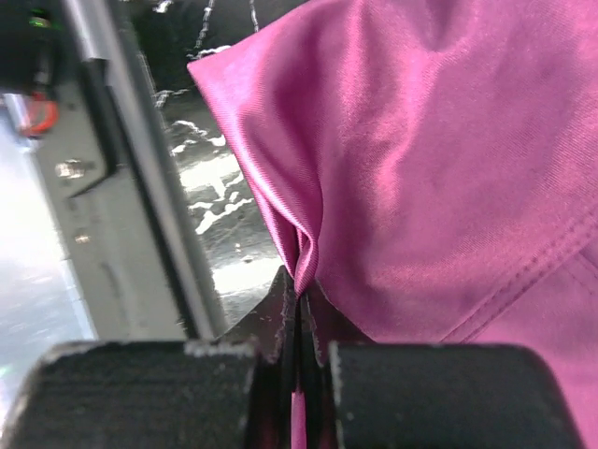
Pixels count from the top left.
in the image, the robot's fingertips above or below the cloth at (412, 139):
Below.
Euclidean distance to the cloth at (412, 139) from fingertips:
68 mm.
